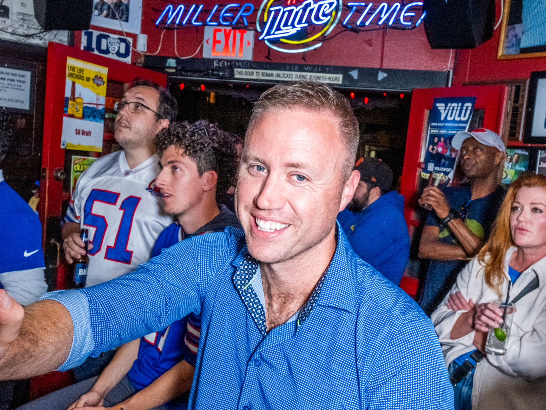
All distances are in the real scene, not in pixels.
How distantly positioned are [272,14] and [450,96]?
1.83 metres

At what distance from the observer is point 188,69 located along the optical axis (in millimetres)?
5100

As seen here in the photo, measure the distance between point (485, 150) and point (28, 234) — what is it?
9.07ft

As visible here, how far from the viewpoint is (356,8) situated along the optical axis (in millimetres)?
4731

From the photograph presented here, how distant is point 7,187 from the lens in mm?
2307

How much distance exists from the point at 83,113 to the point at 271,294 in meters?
3.51

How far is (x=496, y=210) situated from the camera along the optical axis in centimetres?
313

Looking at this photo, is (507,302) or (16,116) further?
(16,116)

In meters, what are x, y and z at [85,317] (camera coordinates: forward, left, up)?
(1.13, 0.43, -0.26)

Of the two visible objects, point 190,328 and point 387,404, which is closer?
point 387,404

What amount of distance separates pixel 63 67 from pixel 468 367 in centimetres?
358

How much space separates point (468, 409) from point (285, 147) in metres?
1.45

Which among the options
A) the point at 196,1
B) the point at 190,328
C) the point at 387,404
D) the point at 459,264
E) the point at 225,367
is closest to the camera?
the point at 387,404

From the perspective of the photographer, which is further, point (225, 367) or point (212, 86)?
point (212, 86)

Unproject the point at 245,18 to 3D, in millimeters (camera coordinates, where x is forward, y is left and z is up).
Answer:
(4943, 269, 1820)

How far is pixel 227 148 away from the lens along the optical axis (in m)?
2.58

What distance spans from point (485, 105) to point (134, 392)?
344 centimetres

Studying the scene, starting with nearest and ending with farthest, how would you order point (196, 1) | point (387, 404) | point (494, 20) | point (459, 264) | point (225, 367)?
point (387, 404), point (225, 367), point (459, 264), point (494, 20), point (196, 1)

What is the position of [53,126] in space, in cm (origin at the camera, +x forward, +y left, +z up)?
(391, 172, 62)

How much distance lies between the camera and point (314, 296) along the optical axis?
1.19m

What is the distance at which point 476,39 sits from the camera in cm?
372

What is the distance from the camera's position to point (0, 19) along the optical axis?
4.28 meters

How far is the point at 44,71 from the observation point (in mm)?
4542
